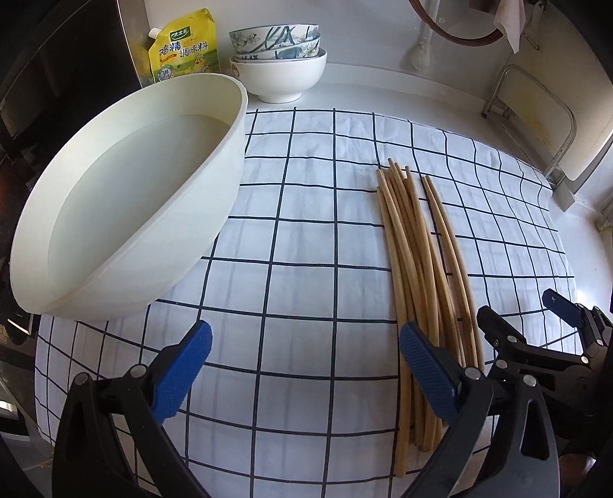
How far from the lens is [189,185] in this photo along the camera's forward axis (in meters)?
0.10

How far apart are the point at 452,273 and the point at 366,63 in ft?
1.26

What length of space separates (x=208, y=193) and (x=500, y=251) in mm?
264

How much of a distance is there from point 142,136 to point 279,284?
0.867 ft

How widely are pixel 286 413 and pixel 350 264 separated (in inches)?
4.44

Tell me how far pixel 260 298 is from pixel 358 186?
13.4cm

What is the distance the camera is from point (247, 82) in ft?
0.78

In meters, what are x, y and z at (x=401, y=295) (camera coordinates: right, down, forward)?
(0.068, 0.028, 0.157)

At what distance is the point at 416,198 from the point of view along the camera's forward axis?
0.19 meters

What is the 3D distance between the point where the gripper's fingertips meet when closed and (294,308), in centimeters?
2.6

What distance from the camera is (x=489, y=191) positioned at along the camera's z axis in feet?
0.72

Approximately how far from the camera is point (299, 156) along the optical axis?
0.735ft

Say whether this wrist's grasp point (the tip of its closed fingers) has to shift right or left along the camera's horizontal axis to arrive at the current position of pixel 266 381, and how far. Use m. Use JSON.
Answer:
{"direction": "left", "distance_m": 0.025}

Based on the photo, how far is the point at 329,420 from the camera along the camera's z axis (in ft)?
0.40

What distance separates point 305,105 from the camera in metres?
0.29

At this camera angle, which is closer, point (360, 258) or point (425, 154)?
point (360, 258)

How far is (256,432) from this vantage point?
4.57 inches

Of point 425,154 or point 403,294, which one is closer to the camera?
point 403,294

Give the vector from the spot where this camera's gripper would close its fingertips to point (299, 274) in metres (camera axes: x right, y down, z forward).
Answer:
(-0.004, -0.022, 0.036)

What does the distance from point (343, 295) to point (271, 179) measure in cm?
12.5

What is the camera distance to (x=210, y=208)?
13.3 centimetres

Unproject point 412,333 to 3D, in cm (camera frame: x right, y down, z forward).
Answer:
(4.9, 3.6, 9.8)

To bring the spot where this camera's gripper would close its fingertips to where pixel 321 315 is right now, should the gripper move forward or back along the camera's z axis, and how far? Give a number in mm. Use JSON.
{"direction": "forward", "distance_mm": 23}

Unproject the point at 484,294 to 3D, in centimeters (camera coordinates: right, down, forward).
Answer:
(15.8, 3.3, 16.2)

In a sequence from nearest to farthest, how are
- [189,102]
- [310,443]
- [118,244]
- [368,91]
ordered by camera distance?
[310,443]
[118,244]
[189,102]
[368,91]

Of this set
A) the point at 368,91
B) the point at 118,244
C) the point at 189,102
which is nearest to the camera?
the point at 118,244

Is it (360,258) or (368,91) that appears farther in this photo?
(368,91)
